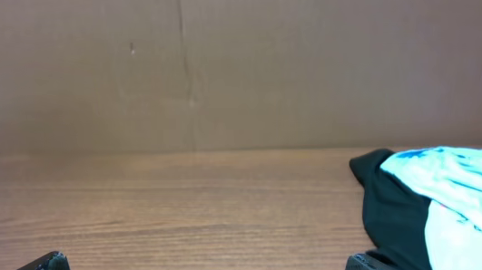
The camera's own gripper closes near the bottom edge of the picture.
* **the black garment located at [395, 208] L/R of the jaws:** Right.
* **TCP advance needed to reach the black garment:** 25 centimeters.
